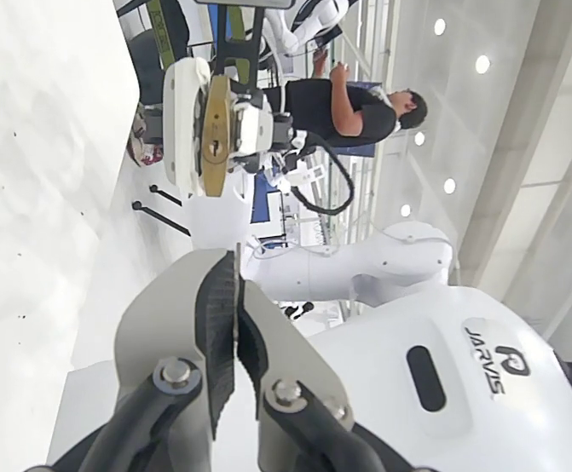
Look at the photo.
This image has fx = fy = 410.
<question>closer to camera: the point at (x=19, y=198) or the point at (x=164, y=346)?</question>
<answer>The point at (x=164, y=346).</answer>
<question>I'd like to know the distance between the point at (x=556, y=227) and the point at (x=549, y=279). I need it in centimetres.</question>
<answer>About 50 cm.</answer>
<question>Which one is more distant from the lens: the point at (x=556, y=227) or the point at (x=141, y=233)?</question>
<answer>The point at (x=556, y=227).</answer>
<question>Camera distance of the point at (x=372, y=193) (centimetres)?</question>
<answer>About 589 cm.</answer>
<question>What's the distance from my viewpoint to the point at (x=549, y=279) (centimetres)?</question>
<answer>About 402 cm.</answer>
